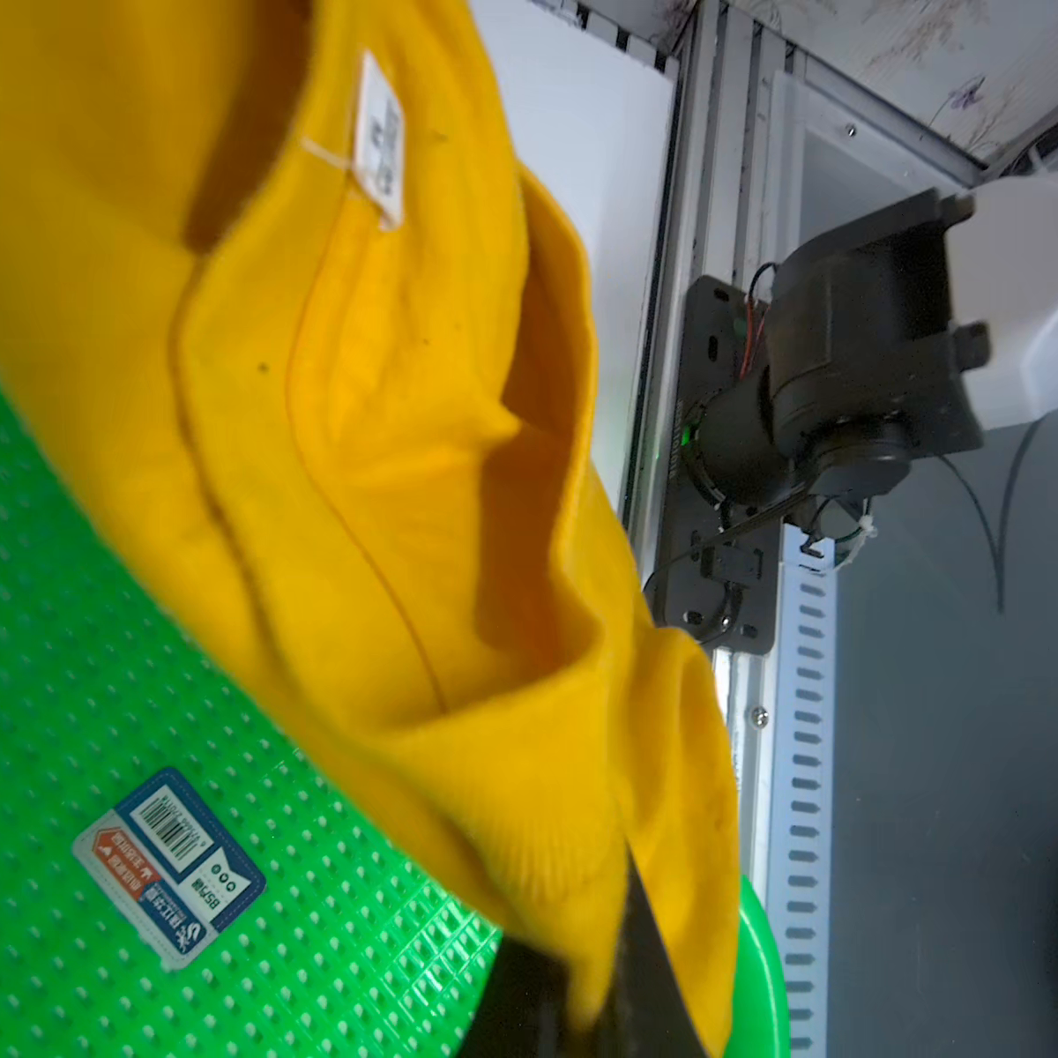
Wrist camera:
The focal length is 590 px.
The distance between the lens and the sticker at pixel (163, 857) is 203 mm.
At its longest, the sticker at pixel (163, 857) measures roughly 55 mm.
